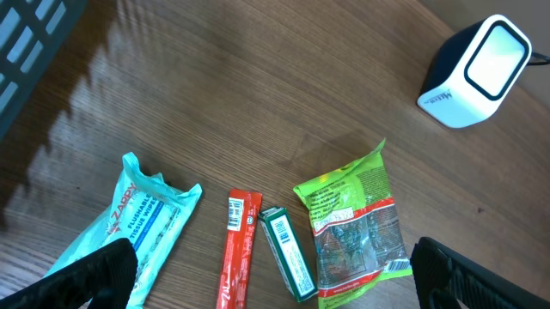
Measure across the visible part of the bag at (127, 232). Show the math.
Actual span ~ 6.7 cm
Opposite edges: (98, 217), (167, 254)
Span in pixels = sqrt((167 - 98)**2 + (254 - 217)**2) = 78 px
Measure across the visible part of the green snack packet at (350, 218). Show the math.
Actual span ~ 14.2 cm
Opposite edges: (340, 168), (366, 290)
Span in pixels = sqrt((366 - 340)**2 + (290 - 168)**2) = 125 px
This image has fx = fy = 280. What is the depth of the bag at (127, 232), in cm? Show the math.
Depth = focal length * actual span / span in pixels = 280 * 6.7 / 78 = 24.1 cm
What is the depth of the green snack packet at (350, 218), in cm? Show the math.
Depth = focal length * actual span / span in pixels = 280 * 14.2 / 125 = 31.8 cm
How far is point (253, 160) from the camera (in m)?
0.31
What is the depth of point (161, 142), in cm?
28.2
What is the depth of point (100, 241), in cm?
22.8
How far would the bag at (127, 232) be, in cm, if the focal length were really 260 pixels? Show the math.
Depth = focal length * actual span / span in pixels = 260 * 6.7 / 78 = 22.3 cm
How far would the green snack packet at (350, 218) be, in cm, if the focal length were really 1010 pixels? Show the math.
Depth = focal length * actual span / span in pixels = 1010 * 14.2 / 125 = 114.7 cm
